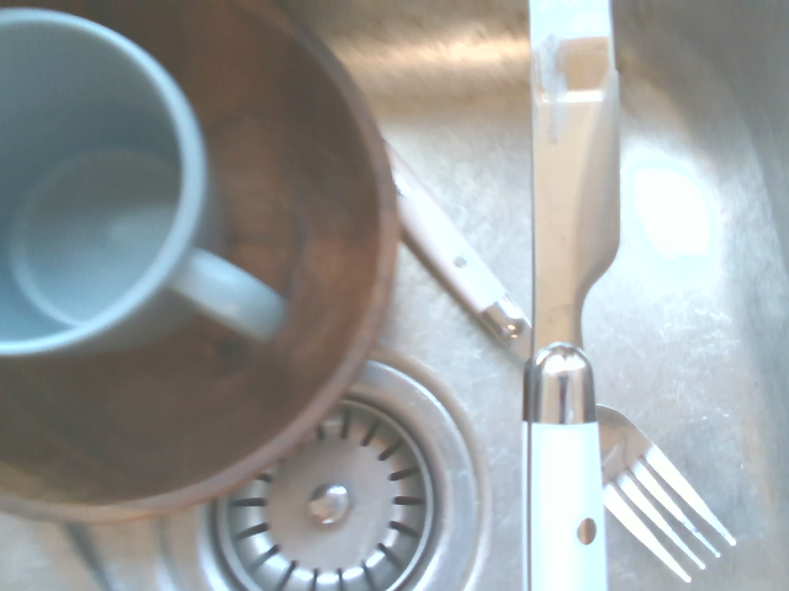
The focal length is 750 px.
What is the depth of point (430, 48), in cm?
29.7
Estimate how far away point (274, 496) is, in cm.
27.5
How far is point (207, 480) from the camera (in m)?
0.21
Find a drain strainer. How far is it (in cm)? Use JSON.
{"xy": [332, 501], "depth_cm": 27.5}
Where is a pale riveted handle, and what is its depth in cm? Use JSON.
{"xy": [449, 254], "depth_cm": 27.4}
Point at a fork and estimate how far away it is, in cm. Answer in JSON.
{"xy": [660, 486], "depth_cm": 26.7}
